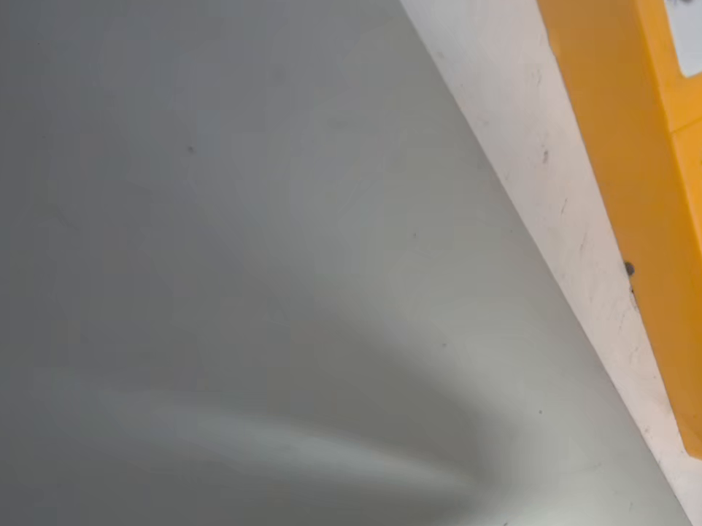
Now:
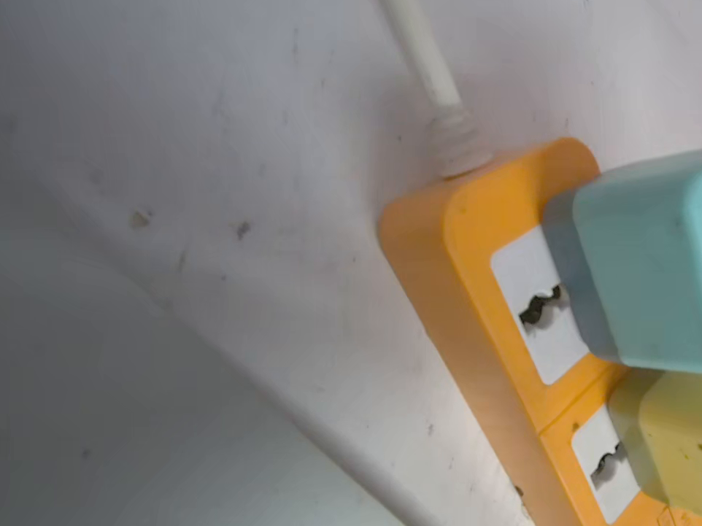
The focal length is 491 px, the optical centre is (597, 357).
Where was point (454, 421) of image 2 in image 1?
[568, 161]
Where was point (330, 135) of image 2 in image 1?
out of view
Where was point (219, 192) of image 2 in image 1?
out of view
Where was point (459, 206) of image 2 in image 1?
out of view
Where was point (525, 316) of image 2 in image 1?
out of view
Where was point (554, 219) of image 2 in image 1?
out of view
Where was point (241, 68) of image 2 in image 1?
out of view
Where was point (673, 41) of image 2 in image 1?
out of view
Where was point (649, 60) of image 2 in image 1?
out of view
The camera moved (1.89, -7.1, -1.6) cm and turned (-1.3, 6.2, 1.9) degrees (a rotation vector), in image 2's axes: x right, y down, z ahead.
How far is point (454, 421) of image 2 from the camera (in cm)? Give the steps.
In image 1: (568, 161)
Lens distortion: small, but non-square pixels can throw off triangulation
Depth by eye ~ 14.8 cm
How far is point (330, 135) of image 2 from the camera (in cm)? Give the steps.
In image 1: out of view, so can't triangulate
Depth by eye ~ 11.4 cm
